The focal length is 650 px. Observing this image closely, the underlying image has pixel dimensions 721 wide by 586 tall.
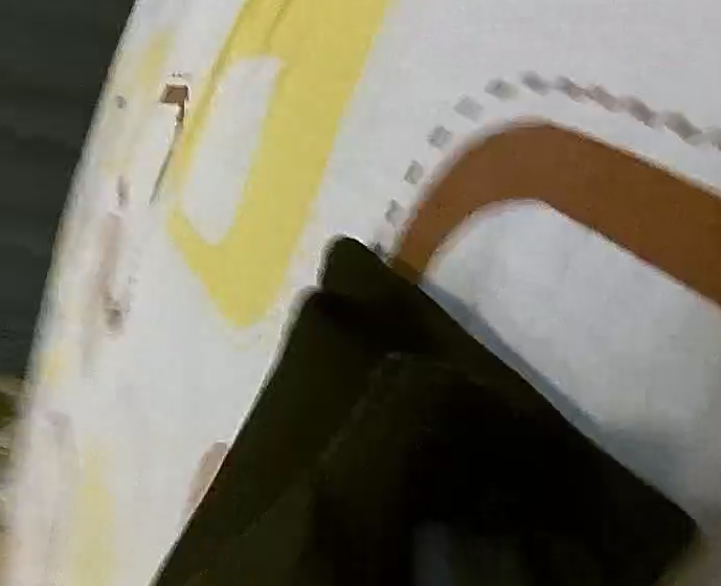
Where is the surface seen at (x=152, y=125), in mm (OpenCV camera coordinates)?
(-220, -179, 642)

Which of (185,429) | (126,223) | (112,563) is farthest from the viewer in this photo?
(126,223)

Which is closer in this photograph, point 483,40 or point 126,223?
point 483,40

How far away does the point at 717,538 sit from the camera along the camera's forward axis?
9.5 cm

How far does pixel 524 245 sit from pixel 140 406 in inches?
12.86

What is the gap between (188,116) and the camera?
0.481 m

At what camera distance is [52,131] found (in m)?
2.674

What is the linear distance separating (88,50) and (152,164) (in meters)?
2.521

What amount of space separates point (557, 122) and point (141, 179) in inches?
21.06

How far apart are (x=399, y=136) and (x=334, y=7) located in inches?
4.53

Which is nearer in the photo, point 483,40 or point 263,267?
point 483,40

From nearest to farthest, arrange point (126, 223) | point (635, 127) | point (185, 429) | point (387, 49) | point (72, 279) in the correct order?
point (635, 127) < point (387, 49) < point (185, 429) < point (126, 223) < point (72, 279)

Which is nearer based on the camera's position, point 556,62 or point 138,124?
point 556,62

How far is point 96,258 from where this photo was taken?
0.807m

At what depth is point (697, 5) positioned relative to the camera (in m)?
0.120

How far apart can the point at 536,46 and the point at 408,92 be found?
0.191ft

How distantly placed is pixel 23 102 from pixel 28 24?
1.205 ft

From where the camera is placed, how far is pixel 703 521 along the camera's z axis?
0.098 m

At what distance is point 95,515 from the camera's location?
1.644 ft

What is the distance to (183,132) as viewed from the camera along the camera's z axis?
1.597 ft

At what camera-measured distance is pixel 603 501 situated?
0.355 ft

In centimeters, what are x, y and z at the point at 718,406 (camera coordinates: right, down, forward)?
(6.4, 2.0, 10.2)

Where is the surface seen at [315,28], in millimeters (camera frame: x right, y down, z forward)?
(-22, -130, 296)
